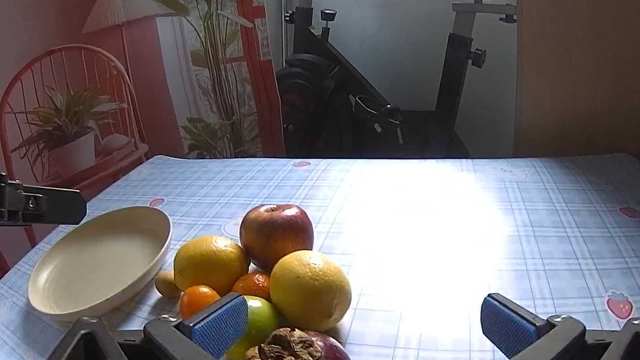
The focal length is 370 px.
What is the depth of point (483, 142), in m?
1.24
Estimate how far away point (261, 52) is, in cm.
112.7
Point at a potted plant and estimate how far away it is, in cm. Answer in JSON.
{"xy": [71, 128], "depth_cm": 70.2}
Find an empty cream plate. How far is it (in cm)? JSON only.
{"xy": [96, 260], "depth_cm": 34.3}
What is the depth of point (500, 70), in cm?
110.5
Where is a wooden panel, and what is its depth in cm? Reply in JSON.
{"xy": [600, 30], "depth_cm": 42.5}
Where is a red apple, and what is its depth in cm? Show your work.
Location: (277, 233)
Opposite edges: (244, 249), (307, 215)
Apparent span = sqrt((307 - 244)^2 + (249 - 215)^2) = 72 px
Physical span: about 6.1 cm
Distance from the camera = focal length * physical span / apparent span = 370 * 6.1 / 72 = 31.3 cm
